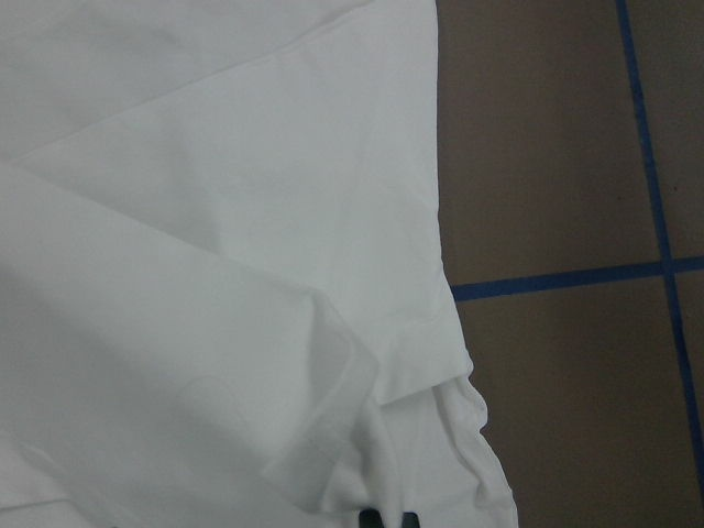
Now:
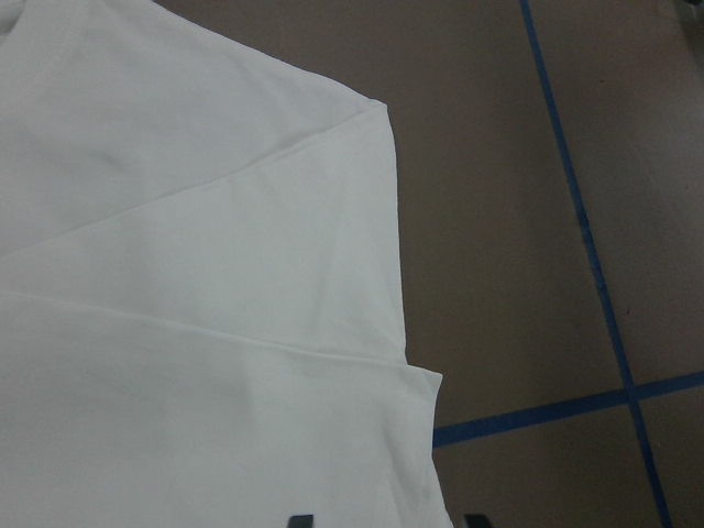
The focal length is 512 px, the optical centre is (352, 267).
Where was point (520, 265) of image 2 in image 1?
[562, 139]
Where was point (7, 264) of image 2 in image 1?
[94, 130]
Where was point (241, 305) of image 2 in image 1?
[288, 169]
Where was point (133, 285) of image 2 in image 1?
[196, 149]
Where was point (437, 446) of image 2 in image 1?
[463, 299]
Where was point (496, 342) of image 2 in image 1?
[529, 211]
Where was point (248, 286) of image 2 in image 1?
[294, 153]
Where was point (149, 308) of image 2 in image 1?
[210, 169]
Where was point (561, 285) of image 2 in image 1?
[604, 159]
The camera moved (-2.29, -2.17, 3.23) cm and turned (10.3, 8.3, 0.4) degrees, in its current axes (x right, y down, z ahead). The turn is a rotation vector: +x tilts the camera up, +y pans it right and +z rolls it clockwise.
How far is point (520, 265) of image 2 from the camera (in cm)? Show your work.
In image 1: (562, 139)
Lens distortion: small
With the camera's turn undone = (562, 139) rotated by (-10.3, -8.3, -0.4) degrees = (475, 236)
Disparity in x = 475 - 520 = -45 px
Pixels from centre = 475 - 352 = 123 px
Depth = (focal length · move right - pixels from centre · move ahead) / disparity = (512 · (-2.29) - 123 · 3.23) / (-45) = (-1172.48 - 397.29) / (-45) = -1569.77 / (-45) = 34.9 cm
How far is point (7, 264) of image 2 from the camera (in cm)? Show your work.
In image 1: (94, 130)
Lens distortion: small
With the camera's turn undone = (94, 130) rotated by (-10.3, -8.3, -0.4) degrees = (3, 220)
Disparity in y = 220 - 264 = -44 px
Pixels from centre = 220 - 267 = -47 px
Depth = (focal length · move down - pixels from centre · move ahead) / disparity = (512 · (-2.17) - (-47) · 3.23) / (-44) = (-1111.04 - (-151.81)) / (-44) = -959.23 / (-44) = 21.8 cm
